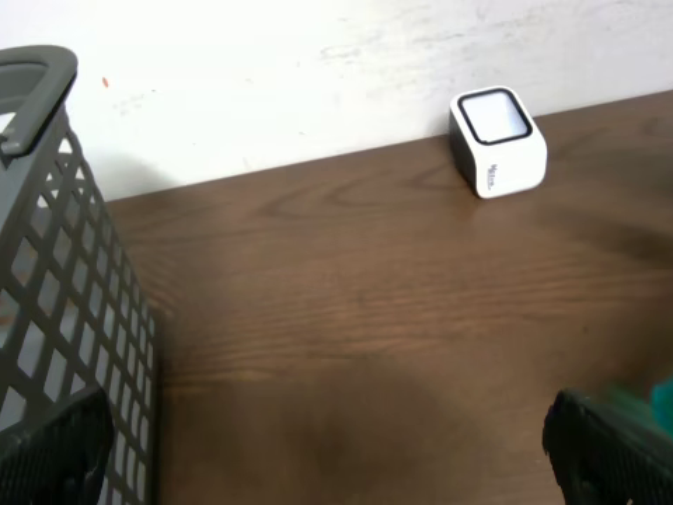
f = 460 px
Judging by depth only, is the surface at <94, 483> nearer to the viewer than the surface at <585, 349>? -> yes
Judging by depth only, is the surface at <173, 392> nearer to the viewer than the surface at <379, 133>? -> yes
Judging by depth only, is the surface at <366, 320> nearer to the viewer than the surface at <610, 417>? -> no
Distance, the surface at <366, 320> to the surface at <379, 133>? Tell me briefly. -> About 322 millimetres apart.
